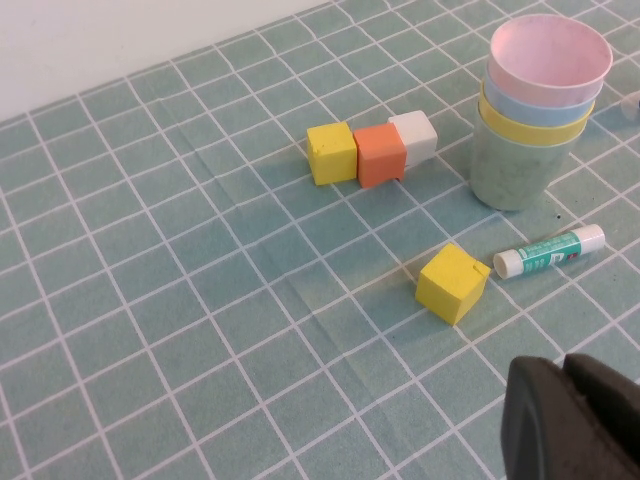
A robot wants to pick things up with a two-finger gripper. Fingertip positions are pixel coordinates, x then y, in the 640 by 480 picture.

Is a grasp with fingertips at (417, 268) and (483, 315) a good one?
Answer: Yes

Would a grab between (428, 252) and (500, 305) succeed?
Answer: Yes

